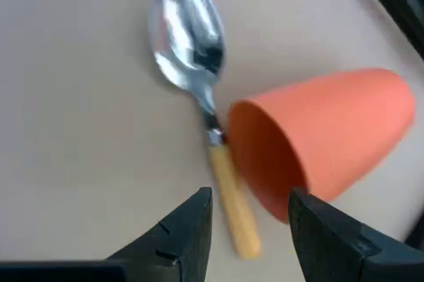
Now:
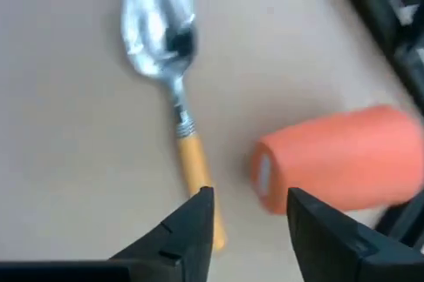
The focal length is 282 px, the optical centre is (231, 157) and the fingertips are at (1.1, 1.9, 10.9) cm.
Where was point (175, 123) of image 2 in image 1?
[206, 134]
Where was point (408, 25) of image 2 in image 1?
out of view
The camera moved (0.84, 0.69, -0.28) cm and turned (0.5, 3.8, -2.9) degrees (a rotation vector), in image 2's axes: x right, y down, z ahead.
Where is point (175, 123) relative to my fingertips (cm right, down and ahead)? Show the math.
Same point in image 1: (206, 134)
Lens distortion: small
Corrected for the turn = (206, 134) rotated by (-0.5, -3.8, 2.9) degrees = (188, 135)
Parallax in x = 188 − 175 = 13 px
Pixels from centre = 188 − 231 = -43 px
Depth = (focal length × move right − pixels from centre × move ahead) ÷ parallax = (282 × 0.84 − (-43) × (-0.28)) ÷ 13 = (236.88 − 12.04) ÷ 13 = 224.84 ÷ 13 = 17.3 cm
Right of the camera = (x − centre x) × depth ÷ focal length = (175 − 231) × 17.3 ÷ 282 = -3.4 cm
Down from the camera = (y − centre y) × depth ÷ focal length = (123 − 157) × 17.3 ÷ 282 = -2.1 cm
From the fingertips = (right, down, depth) − fingertips = (-3.4, -2.1, 17.3) − (1.1, 1.9, 10.9) = (-4.5, -4.0, 6.4) cm
Is that point where the fingertips would close? no
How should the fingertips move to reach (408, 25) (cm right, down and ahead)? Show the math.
Same point in image 1: out of view, so can't triangulate
Estimated depth ≈ 21.3 cm
Right of the camera ≈ 13.6 cm
Down from the camera ≈ -10.1 cm
From the fingertips = (right, down, depth) − fingertips = (13.6, -10.1, 21.3) − (1.1, 1.9, 10.9) = (12.5, -12.0, 10.4) cm
Is that point where the fingertips would close? no
